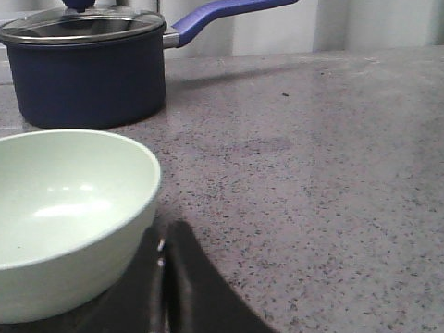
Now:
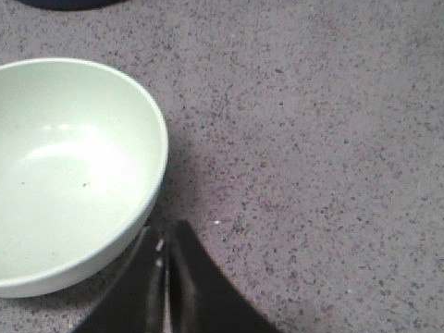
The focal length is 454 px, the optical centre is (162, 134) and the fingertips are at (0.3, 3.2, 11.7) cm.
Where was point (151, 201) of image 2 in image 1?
[146, 207]
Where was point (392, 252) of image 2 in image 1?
[397, 300]
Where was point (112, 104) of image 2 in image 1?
[113, 169]
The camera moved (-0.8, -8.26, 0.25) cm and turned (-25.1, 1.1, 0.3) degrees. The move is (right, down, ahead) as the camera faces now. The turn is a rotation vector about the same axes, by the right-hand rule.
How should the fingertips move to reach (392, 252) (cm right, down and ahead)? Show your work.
Same point in image 1: (397, 300)
Lens distortion: small
Without the rotation = (397, 300) rotated by (25.1, -1.1, -0.3) degrees = (373, 92)
Shift in y = 92 - 252 = -160 px
Pixels from centre = 92 - 134 = -42 px
Depth = (focal length · move down - pixels from centre · move ahead) / shift = (454 · (-8.26) - (-42) · 0.25) / (-160) = (-3750.04 - (-10.5)) / (-160) = -3739.54 / (-160) = 23.4 cm
Right of the camera ≈ 11.7 cm
Down from the camera ≈ 6.0 cm
From the fingertips = (right, down, depth) - fingertips = (11.7, 6.0, 23.4) - (0.3, 3.2, 11.7) = (11.4, 2.8, 11.7) cm
If I closed now, would that point be between the fingertips? no
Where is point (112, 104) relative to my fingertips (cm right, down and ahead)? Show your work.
Same point in image 1: (113, 169)
Lens distortion: small
Without the rotation = (113, 169) rotated by (25.1, -1.1, -0.3) degrees = (100, -37)
Shift in y = -37 - 104 = -141 px
Pixels from centre = -37 - 134 = -171 px
Depth = (focal length · move down - pixels from centre · move ahead) / shift = (454 · (-8.26) - (-171) · 0.25) / (-141) = (-3750.04 - (-42.75)) / (-141) = -3707.29 / (-141) = 26.3 cm
Right of the camera = (x - centre x) · depth / focal length = (112 - 162) · 26.3 / 454 = -2.9 cm
Down from the camera = (y - centre y) · depth / focal length = (104 - 134) · 26.3 / 454 = -1.7 cm
From the fingertips = (right, down, depth) - fingertips = (-2.9, -1.7, 26.3) - (0.3, 3.2, 11.7) = (-3.2, -4.9, 14.6) cm
If I closed now, would that point be between the fingertips? no
